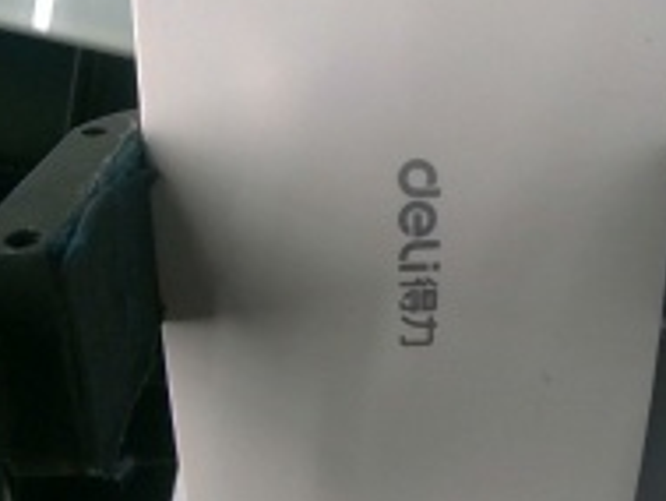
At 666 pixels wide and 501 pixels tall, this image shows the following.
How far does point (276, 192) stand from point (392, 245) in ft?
0.054

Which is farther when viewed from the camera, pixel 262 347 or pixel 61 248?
pixel 262 347

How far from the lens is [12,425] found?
8.0 centimetres

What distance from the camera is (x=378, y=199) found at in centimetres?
9.8

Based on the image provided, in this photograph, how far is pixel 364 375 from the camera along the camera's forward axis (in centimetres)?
10.5

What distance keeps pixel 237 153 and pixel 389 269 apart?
25mm

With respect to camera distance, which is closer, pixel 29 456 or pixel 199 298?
pixel 29 456

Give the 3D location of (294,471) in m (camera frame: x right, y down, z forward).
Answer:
(-0.005, 0.031, 0.110)

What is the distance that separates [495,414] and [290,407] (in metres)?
0.028

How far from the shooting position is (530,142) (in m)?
0.096

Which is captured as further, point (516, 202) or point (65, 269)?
point (516, 202)

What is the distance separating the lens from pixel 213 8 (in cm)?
9.3

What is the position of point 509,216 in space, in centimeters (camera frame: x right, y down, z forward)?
(2.3, -0.4, 9.8)

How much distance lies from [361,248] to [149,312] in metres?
0.029

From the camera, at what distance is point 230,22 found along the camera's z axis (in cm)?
9.3

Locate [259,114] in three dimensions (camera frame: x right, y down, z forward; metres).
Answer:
(-0.009, -0.017, 0.096)

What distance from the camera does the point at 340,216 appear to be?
0.099 m

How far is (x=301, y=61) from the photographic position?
0.094 m

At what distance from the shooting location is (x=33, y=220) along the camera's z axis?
78mm

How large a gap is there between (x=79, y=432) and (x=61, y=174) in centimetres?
2.9
